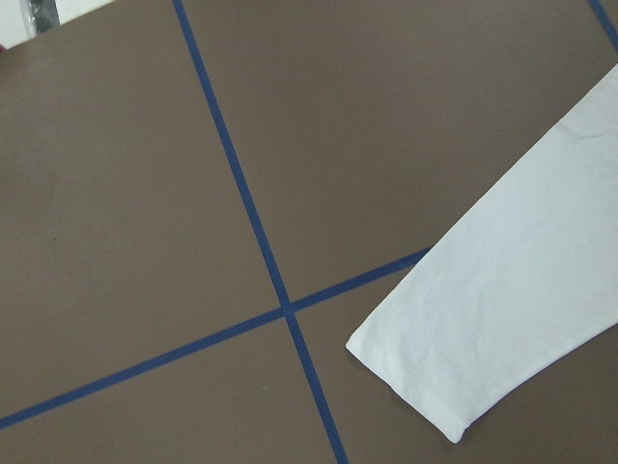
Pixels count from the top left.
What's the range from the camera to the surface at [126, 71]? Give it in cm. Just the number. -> 52
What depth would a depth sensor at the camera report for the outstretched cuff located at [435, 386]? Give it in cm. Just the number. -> 42
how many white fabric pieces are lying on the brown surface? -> just one
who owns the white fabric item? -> Can't tell who owns it from the photo.
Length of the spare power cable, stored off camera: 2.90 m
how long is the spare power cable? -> The spare power cable is 2.90 m long.
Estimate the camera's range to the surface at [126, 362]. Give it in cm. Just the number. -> 45
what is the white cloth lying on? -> It's lying on a brown surface marked with blue lines.
